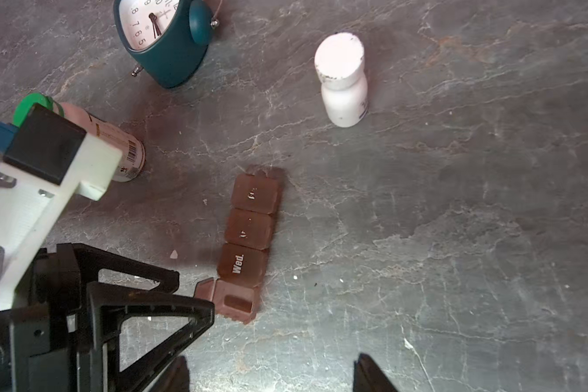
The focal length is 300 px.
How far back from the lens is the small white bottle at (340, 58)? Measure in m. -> approximately 0.192 metres
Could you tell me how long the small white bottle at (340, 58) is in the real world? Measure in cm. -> approximately 7.2 centimetres
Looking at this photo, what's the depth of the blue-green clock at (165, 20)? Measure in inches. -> approximately 11.2 inches
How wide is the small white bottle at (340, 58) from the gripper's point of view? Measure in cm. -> approximately 3.1 centimetres
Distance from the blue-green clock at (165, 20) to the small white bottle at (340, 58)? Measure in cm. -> approximately 19.0 centimetres
